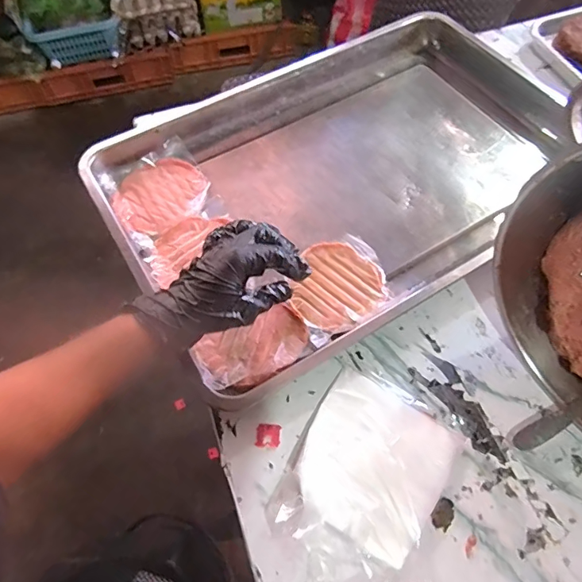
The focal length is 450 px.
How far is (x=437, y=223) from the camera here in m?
0.555

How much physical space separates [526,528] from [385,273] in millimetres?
276

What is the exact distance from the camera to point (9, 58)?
1.627 metres

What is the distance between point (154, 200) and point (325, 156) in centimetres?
23.4

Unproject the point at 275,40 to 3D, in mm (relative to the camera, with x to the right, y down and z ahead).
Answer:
(-65, -1017, 1824)

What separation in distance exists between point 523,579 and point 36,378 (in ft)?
1.411

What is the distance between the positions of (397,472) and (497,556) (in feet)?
0.344

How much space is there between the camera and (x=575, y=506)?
400 mm

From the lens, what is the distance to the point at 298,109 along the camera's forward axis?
0.669m

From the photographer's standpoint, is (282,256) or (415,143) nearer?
(282,256)

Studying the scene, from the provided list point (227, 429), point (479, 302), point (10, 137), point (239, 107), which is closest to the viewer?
point (227, 429)

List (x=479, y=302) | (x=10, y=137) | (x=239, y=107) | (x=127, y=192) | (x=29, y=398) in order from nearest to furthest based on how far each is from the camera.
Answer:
(x=29, y=398) < (x=479, y=302) < (x=127, y=192) < (x=239, y=107) < (x=10, y=137)

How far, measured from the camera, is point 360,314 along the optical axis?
0.478 meters

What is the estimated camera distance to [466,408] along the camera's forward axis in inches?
17.46

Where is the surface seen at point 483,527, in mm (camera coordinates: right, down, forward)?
(169, 208, 389)

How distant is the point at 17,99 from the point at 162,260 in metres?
1.636

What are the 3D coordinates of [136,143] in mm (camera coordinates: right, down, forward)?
(-204, -194, 589)

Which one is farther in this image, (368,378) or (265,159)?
(265,159)

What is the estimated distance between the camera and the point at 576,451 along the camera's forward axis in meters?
0.421

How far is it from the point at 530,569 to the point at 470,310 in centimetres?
24.6

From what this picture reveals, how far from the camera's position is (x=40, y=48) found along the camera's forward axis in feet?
5.263

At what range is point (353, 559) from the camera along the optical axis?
37.6cm

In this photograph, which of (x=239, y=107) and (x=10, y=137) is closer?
(x=239, y=107)
